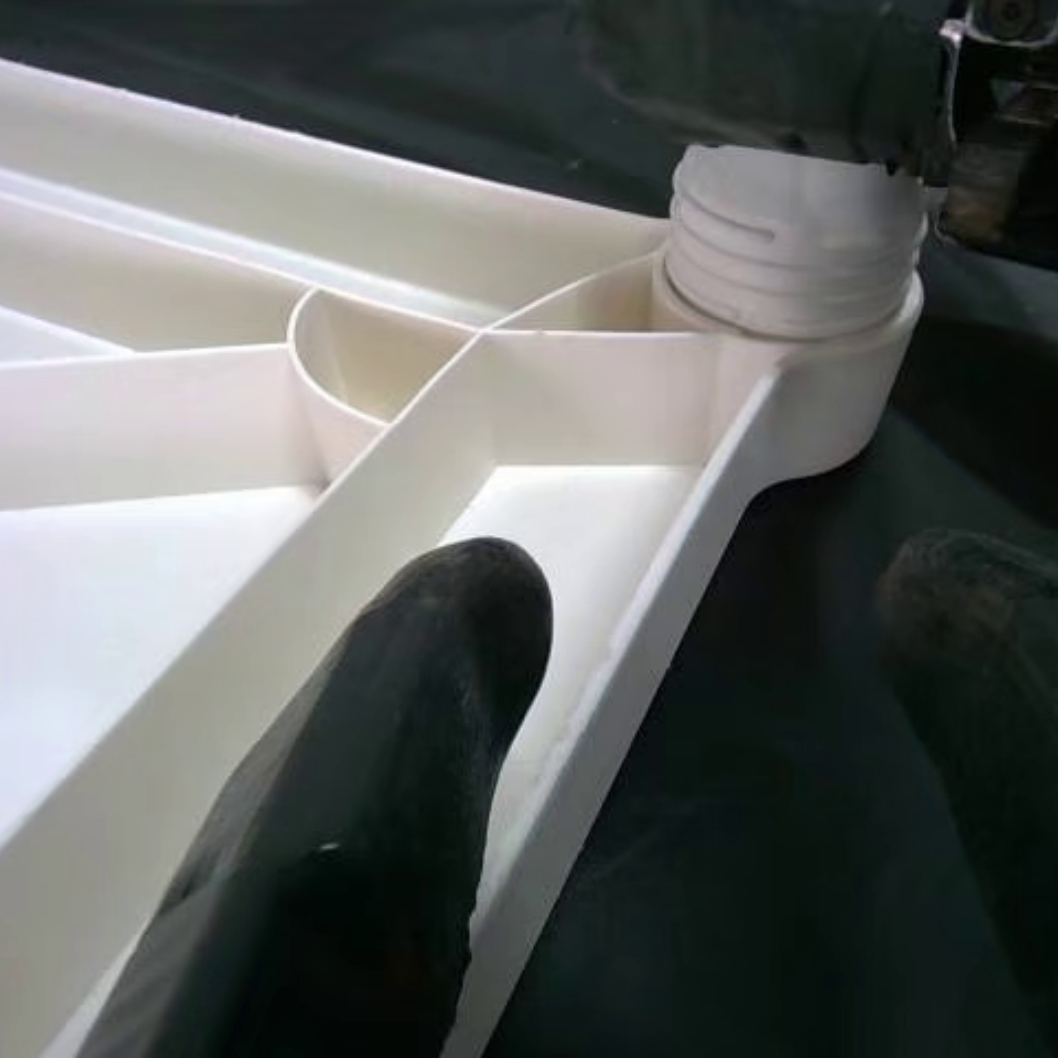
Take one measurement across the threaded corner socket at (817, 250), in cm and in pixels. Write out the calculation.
Physical size ≈ 3.8 cm
Endpoints: (671, 231), (916, 264)
Size in pixels = √((916 − 671)² + (264 − 231)²) = 247 px
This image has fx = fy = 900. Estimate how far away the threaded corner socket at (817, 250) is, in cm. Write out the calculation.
Distance = focal length × physical size ÷ size in pixels = 900 × 3.8 ÷ 247 = 13.8 cm
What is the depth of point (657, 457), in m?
0.156
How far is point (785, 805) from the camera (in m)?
0.124
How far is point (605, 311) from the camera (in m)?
0.151
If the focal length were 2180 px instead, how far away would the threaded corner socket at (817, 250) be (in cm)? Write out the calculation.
Distance = focal length × physical size ÷ size in pixels = 2180 × 3.8 ÷ 247 = 33.5 cm
